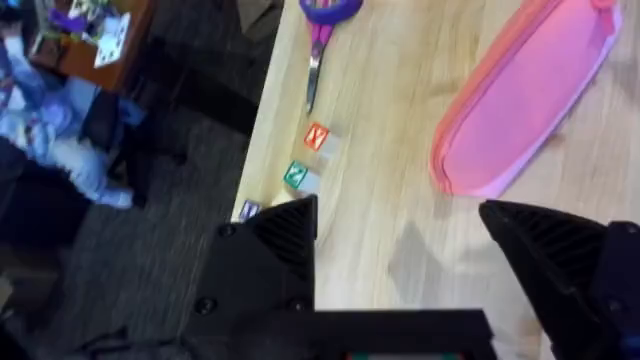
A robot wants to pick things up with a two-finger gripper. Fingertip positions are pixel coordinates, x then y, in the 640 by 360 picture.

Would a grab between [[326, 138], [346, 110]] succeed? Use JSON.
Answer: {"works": false, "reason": "finger_hits_object"}

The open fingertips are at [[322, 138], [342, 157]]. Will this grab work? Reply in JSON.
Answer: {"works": false, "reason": "finger_hits_object"}

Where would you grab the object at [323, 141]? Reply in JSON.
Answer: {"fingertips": [[306, 153], [345, 127]]}

